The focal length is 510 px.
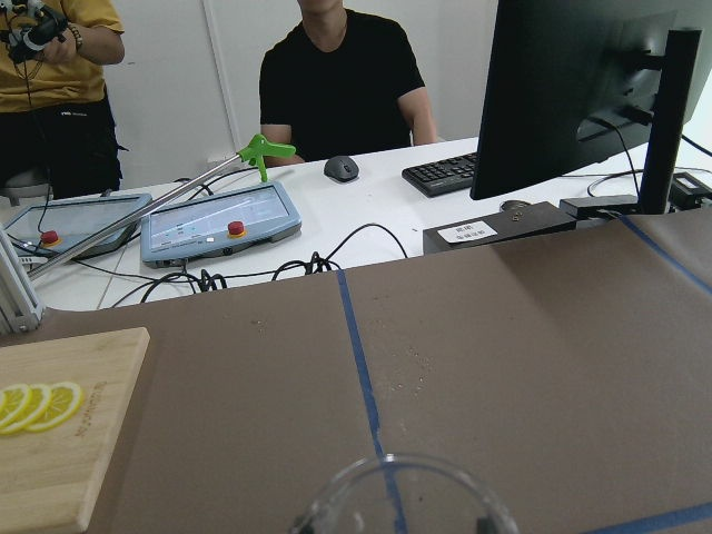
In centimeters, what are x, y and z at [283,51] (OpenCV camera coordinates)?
(-21.7, -62.5, 150.6)

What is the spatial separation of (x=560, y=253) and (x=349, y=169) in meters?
0.632

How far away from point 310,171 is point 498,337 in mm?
822

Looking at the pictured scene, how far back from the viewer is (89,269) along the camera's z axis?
0.945 m

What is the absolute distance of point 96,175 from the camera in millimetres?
1348

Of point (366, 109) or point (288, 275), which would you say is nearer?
point (288, 275)

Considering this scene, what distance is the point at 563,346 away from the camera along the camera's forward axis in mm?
521

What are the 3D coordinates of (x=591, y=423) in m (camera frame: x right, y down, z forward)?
(0.200, 0.135, 0.440)

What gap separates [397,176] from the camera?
1183 mm

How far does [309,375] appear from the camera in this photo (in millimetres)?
519

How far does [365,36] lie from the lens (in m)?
1.476

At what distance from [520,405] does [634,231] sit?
362mm

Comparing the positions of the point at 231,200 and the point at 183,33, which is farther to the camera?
the point at 183,33

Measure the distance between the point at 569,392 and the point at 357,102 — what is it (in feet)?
4.006

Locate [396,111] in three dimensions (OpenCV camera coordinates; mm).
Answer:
(118, -461, 1545)

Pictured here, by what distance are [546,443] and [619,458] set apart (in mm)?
55

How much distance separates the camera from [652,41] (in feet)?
2.378

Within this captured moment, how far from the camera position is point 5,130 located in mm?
1454

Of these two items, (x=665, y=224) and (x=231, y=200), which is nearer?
(x=665, y=224)

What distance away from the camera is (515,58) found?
2.007 ft

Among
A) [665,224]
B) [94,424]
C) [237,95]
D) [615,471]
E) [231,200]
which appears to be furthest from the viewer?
[237,95]

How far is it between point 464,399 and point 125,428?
0.318m

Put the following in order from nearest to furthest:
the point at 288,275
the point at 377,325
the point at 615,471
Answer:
1. the point at 615,471
2. the point at 377,325
3. the point at 288,275
